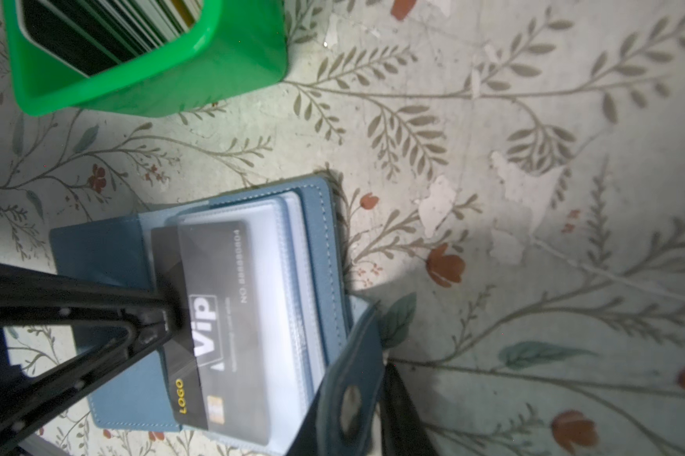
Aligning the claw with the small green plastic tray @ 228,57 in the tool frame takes 0.038 m to the left and 0.095 m up.
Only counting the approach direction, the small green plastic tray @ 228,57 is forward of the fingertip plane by 0.029 m.
